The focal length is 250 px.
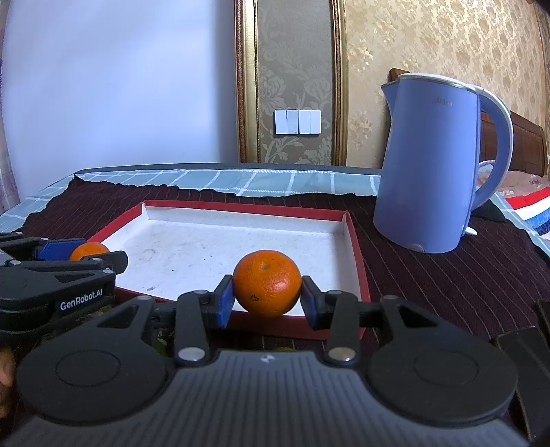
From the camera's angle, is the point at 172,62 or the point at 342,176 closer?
the point at 342,176

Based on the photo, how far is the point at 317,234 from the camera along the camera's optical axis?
1.134 ft

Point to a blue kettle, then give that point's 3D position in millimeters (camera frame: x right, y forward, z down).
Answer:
(433,162), at (205, 262, -69)

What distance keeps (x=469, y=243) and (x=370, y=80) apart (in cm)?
85.7

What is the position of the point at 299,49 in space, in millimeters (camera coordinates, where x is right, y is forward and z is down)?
(121, 782, -611)

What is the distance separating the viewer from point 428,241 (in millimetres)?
293

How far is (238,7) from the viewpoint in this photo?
669mm

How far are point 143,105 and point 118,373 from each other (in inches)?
42.21

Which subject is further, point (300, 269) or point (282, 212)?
point (282, 212)

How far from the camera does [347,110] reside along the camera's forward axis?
88.6cm

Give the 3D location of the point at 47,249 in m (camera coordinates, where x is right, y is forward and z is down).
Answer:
(-0.168, 0.143, 0.024)

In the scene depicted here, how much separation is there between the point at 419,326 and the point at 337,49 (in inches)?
39.18

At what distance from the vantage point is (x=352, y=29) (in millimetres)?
794

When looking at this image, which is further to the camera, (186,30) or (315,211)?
(186,30)

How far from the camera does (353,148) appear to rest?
3.319 ft

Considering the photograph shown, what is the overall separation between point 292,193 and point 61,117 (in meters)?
1.113

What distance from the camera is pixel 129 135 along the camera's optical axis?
922 mm

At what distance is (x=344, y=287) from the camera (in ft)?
0.810
